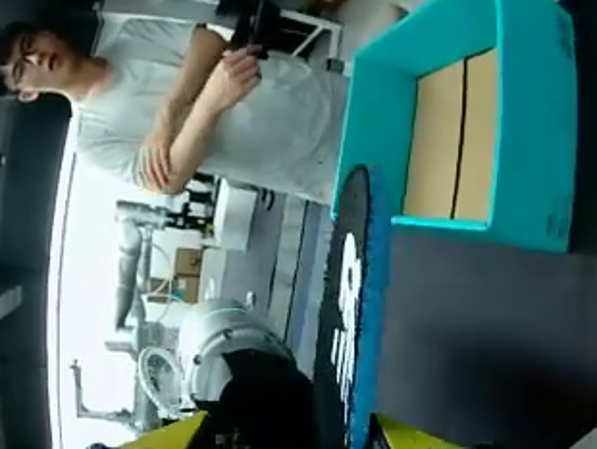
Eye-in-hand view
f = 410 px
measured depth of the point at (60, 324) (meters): 4.14
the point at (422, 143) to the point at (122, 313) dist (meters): 1.24
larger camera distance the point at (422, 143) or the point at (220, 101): point at (220, 101)
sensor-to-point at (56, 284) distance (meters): 4.09
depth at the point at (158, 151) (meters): 0.86
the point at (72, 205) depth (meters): 4.18
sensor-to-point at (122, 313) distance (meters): 1.41
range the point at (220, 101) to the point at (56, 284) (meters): 4.33
